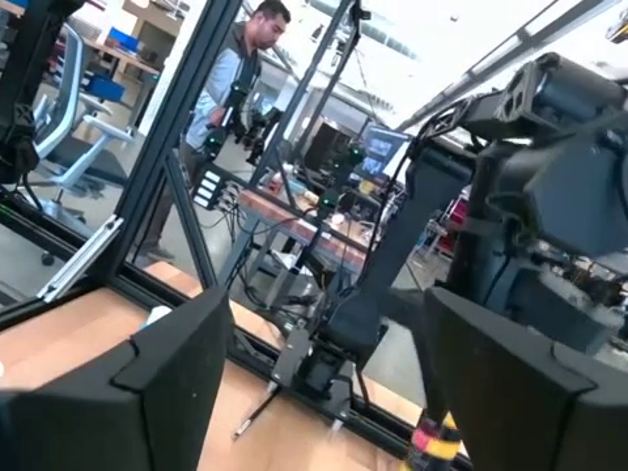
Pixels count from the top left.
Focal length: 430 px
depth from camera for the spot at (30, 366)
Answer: 0.43 m
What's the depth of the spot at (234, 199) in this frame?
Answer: 1.96 m
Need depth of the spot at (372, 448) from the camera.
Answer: 0.60 m
